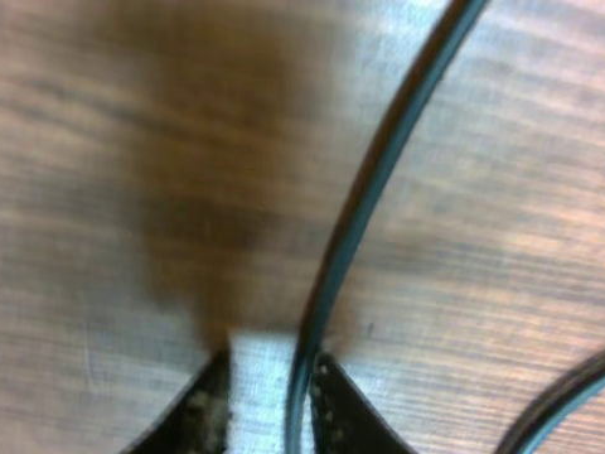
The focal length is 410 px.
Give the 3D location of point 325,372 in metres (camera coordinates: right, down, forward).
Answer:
(0.004, 0.029, 0.081)

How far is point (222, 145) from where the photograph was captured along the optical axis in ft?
0.26

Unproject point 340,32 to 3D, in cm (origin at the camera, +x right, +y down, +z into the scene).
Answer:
(0.7, -3.4, 7.2)

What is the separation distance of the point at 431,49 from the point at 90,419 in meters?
0.11

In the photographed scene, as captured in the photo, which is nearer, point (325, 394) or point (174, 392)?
point (325, 394)

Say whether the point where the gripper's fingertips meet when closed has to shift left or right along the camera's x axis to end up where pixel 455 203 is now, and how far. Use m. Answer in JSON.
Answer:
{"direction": "right", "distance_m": 0.038}

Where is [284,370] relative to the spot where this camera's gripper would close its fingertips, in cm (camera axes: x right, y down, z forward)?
(0.3, 0.0, 0.1)

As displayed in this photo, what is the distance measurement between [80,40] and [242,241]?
47 millimetres

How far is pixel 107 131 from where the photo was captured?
0.08m

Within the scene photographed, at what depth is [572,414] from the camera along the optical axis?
104mm

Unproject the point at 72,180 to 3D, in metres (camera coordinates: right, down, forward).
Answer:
(-0.046, -0.009, 0.078)

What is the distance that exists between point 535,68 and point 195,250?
7.3 centimetres

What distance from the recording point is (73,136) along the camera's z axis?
2.98 inches

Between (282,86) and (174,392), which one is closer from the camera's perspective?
(282,86)

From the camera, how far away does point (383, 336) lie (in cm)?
9.4

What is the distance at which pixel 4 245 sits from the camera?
8.2cm

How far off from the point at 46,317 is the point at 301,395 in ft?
0.20

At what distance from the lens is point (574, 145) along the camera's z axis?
0.08m

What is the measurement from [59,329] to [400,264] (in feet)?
0.25

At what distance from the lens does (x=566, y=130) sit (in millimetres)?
80

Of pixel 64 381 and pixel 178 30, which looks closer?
pixel 178 30

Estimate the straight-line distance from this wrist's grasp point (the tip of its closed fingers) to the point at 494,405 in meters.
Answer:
0.06

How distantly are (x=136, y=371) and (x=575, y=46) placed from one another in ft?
0.37

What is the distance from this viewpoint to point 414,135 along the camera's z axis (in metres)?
0.08
